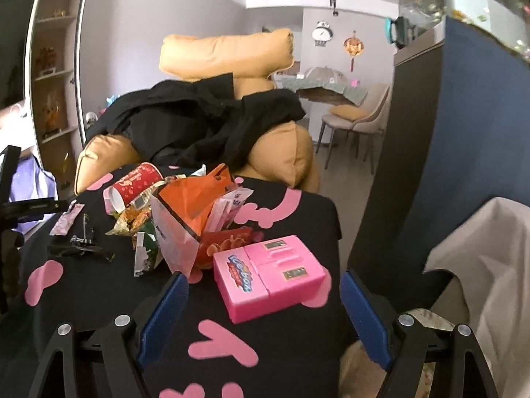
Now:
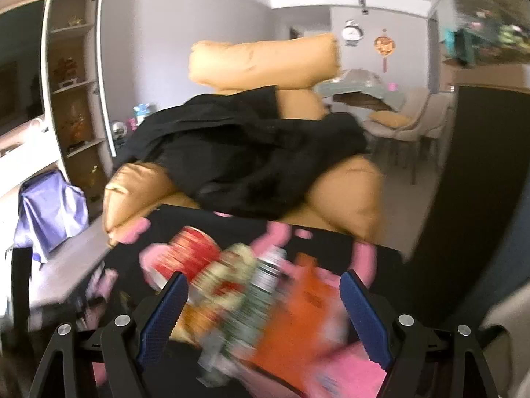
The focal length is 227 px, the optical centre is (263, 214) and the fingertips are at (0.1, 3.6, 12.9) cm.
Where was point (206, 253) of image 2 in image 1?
[152, 177]
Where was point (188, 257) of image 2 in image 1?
[138, 179]
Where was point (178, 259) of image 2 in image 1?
[130, 180]
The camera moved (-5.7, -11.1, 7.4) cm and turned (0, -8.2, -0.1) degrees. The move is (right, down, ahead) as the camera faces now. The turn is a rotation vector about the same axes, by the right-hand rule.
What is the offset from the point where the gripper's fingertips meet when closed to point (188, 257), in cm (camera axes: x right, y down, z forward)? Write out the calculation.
Match in image 1: (138, 179)
Lens distortion: too large to triangulate
Estimated depth ≈ 27.2 cm
Right of the camera ≈ -9.4 cm
Down from the camera ≈ 5.4 cm
Offset = (right, down, depth) - fingertips = (-9.4, 5.4, 27.2) - (0.1, 3.6, 12.9) = (-9.5, 1.8, 14.3) cm
Between the fingers? no
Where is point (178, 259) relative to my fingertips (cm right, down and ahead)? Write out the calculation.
Match in image 1: (130, 180)
Lens distortion: too large to triangulate
Estimated depth ≈ 26.8 cm
Right of the camera ≈ -10.7 cm
Down from the camera ≈ 5.6 cm
Offset = (right, down, depth) - fingertips = (-10.7, 5.6, 26.8) - (0.1, 3.6, 12.9) = (-10.8, 2.0, 13.9) cm
Between the fingers? no
